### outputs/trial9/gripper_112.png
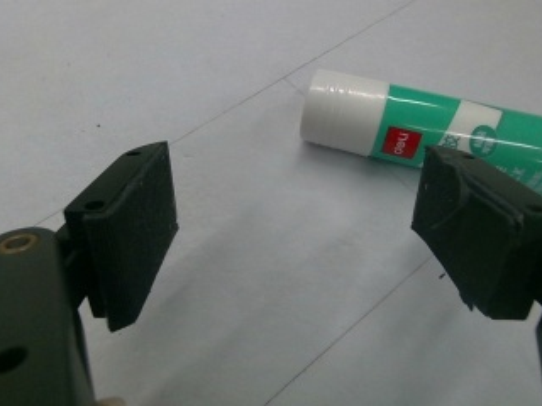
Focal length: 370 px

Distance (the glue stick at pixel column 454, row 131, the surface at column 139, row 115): 12 centimeters
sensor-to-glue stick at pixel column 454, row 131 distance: 11 centimeters
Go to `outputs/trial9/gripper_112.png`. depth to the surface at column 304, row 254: 12 centimeters
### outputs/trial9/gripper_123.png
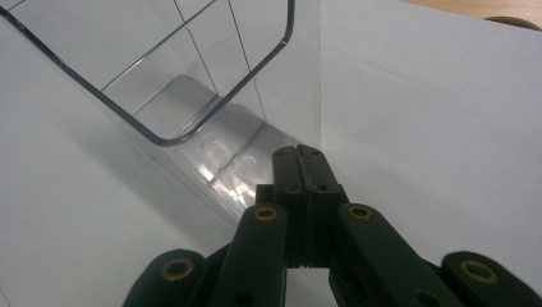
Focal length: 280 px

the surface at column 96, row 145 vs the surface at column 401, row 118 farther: The surface at column 96, row 145
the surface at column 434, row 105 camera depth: 16 centimeters
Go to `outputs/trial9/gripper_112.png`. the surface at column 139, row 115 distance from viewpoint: 15 centimeters
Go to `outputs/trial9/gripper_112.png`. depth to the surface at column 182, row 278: 12 centimeters
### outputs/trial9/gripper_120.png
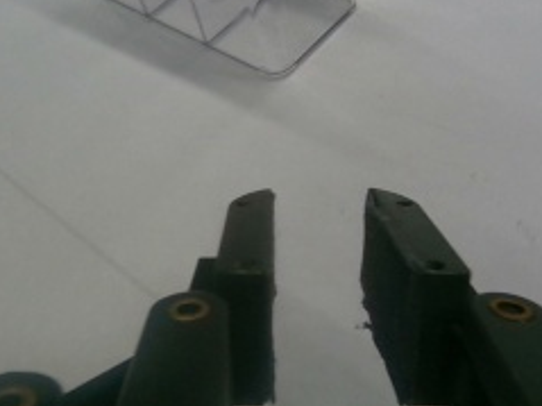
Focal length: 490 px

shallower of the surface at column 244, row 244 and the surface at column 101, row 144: The surface at column 244, row 244
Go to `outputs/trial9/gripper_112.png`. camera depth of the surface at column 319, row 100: 12 centimeters
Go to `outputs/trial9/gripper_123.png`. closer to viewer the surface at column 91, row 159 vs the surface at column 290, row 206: The surface at column 290, row 206
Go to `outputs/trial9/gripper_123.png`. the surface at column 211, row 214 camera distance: 14 centimeters
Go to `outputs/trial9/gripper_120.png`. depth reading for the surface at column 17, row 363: 16 centimeters
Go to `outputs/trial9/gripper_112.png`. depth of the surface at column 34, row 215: 13 centimeters
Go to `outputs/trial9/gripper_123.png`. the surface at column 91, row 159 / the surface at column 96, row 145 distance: 1 centimeter
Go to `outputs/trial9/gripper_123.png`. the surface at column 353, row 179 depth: 14 centimeters
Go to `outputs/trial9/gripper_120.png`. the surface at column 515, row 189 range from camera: 16 centimeters
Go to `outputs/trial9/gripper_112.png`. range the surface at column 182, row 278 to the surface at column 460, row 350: 9 centimeters
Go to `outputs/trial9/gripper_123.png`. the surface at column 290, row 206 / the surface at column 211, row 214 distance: 8 centimeters
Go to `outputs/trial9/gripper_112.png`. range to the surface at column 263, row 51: 17 centimeters
